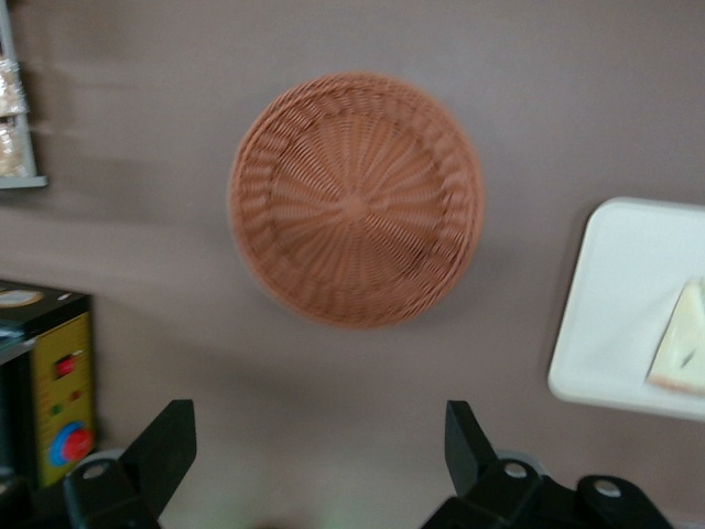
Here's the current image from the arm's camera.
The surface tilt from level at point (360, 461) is 0 degrees.
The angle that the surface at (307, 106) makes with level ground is 58 degrees.
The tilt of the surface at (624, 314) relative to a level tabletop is 0 degrees.
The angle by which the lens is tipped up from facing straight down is 15 degrees.
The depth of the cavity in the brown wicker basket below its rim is 5 centimeters.
